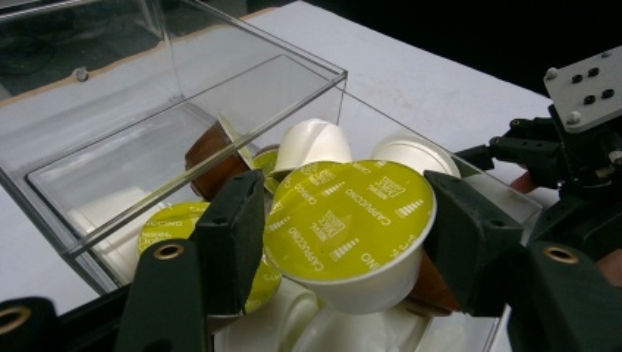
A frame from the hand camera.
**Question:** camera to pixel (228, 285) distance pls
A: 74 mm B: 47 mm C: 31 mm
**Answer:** A

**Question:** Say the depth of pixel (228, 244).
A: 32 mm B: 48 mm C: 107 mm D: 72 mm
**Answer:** D

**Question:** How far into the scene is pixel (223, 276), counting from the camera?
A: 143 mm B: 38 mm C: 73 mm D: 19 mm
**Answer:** C

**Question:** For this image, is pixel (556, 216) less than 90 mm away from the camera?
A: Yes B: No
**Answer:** B

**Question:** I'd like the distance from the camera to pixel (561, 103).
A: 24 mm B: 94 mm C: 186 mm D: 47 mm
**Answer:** C

